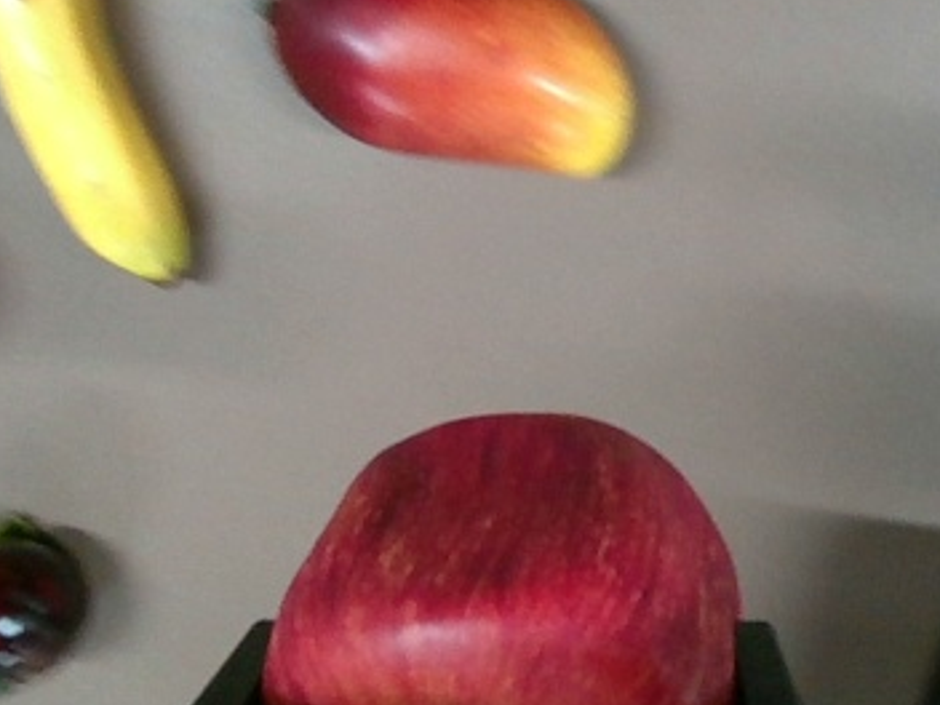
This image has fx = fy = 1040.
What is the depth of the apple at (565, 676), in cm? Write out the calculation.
True span ~ 6.2 cm
Edge pixels: (265, 676), (733, 676)
Apparent span = 733 - 265 = 468 px
Depth = focal length * true span / apparent span = 1040 * 6.2 / 468 = 13.8 cm
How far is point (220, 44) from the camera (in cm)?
37.3
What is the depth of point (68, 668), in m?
0.439
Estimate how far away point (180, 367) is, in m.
0.403
